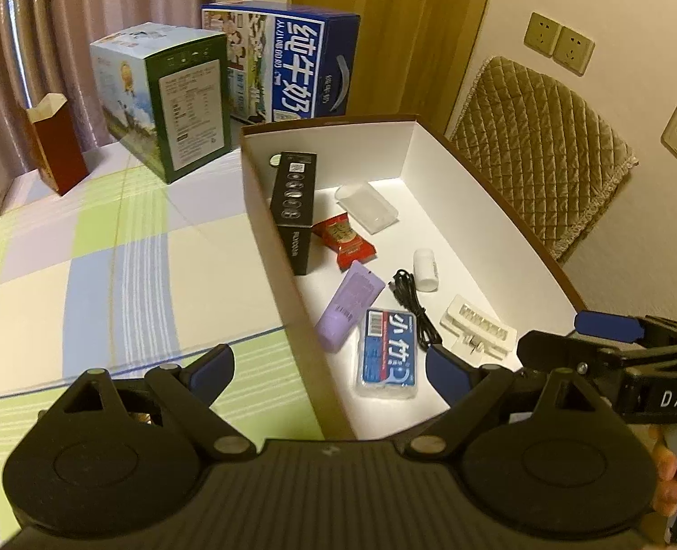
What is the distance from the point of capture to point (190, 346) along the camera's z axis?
1.001ft

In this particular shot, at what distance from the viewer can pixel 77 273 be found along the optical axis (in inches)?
12.85

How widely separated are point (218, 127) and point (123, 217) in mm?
192

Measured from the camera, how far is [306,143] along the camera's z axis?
0.388 metres

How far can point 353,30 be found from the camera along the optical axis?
1.314ft

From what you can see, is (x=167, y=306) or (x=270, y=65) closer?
(x=167, y=306)

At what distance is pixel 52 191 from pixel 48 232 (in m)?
0.109

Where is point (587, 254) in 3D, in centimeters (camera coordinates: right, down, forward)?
(56.2, -4.3, 60.5)

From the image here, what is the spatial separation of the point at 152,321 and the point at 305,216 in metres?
0.195

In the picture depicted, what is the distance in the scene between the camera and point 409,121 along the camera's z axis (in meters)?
0.418

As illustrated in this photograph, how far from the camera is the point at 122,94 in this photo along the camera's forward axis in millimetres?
368

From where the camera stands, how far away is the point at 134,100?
1.156 ft

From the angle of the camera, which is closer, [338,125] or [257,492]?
[257,492]

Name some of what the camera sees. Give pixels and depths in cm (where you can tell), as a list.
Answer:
- green-sided box [168,98]: 34.5 cm
- purple tube [349,304]: 33.1 cm
- checked tablecloth [92,251]: 34.9 cm
- clear tray [368,207]
- black carton [291,207]: 32.1 cm
- blue milk box [290,59]: 41.3 cm

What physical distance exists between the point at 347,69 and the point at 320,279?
319mm

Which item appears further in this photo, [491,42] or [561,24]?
[491,42]

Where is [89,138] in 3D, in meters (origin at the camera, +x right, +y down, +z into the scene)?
(-1.047, -0.573, 1.040)

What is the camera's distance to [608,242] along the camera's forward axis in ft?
1.789
